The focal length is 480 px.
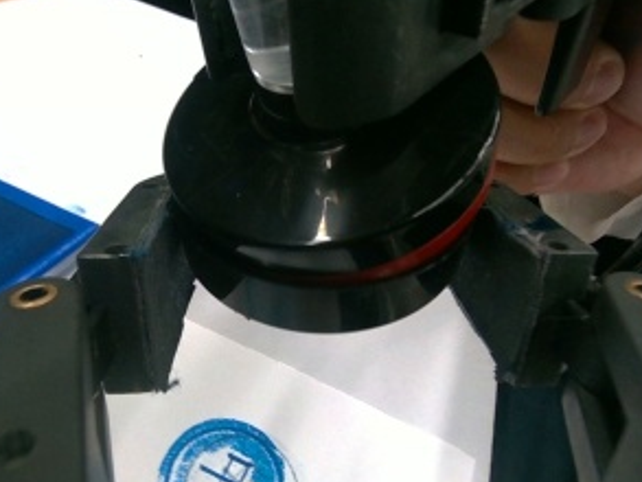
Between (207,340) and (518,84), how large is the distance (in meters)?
0.15

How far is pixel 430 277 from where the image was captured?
7.5 centimetres

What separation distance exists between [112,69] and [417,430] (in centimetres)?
35.8

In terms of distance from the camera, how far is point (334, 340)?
220mm

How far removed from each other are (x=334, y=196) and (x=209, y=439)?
0.447 ft

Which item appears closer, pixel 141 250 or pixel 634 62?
pixel 141 250

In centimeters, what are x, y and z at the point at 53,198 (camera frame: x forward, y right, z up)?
(24.7, -14.4, 2.3)

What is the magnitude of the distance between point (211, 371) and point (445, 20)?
0.16 meters

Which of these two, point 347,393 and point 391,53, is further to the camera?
point 347,393

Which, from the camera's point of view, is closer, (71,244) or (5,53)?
(71,244)

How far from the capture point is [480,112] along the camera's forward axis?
0.07 m

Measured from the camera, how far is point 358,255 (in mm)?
65

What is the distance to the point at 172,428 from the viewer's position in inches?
6.70

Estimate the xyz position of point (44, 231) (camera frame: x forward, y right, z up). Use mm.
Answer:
(208, -126, 4)

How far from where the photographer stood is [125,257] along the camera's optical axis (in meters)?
0.07

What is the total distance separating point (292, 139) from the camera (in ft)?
0.24

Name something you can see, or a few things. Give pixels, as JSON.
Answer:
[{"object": "red ring", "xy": [426, 253]}]

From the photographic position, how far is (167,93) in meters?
0.37
